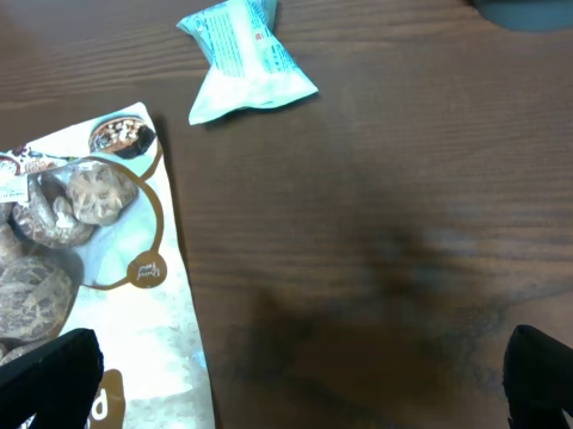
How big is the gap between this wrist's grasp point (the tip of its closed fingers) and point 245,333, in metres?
0.117

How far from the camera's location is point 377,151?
24.3 cm

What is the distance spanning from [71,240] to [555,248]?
268 mm

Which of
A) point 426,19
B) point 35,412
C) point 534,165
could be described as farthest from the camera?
point 426,19

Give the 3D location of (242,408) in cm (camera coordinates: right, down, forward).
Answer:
(-2.1, 9.5, 19.0)

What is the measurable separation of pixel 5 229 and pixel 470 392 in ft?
0.824

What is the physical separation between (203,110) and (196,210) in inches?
2.63

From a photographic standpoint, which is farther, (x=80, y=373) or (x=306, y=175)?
(x=306, y=175)

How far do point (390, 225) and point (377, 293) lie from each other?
0.040 meters

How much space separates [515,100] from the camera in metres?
0.240

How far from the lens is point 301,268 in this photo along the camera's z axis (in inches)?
8.56

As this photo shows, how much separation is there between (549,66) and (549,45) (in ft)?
0.062

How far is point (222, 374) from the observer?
0.199 m

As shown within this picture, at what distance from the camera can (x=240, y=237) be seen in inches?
9.22

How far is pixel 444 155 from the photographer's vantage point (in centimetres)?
23.2

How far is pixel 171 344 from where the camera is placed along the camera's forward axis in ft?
0.677

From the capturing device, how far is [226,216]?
0.244 metres

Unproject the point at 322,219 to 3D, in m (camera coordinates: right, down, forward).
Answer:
(0.021, 0.003, 0.229)

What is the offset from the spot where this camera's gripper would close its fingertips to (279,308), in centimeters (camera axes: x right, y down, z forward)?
(-0.2, 1.7, 11.4)

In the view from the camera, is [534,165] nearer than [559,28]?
Yes

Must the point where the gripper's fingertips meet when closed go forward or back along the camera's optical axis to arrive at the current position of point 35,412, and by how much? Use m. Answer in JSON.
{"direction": "back", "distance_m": 0.021}

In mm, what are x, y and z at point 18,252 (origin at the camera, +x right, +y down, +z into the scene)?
(-149, 21, 213)

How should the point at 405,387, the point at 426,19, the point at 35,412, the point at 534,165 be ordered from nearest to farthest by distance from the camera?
1. the point at 35,412
2. the point at 405,387
3. the point at 534,165
4. the point at 426,19

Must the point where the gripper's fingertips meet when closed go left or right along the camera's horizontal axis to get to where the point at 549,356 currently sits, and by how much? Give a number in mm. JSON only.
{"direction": "right", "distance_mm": 49}

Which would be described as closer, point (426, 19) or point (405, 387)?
point (405, 387)

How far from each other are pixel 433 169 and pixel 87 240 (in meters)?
0.215

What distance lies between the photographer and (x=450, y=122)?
0.794ft
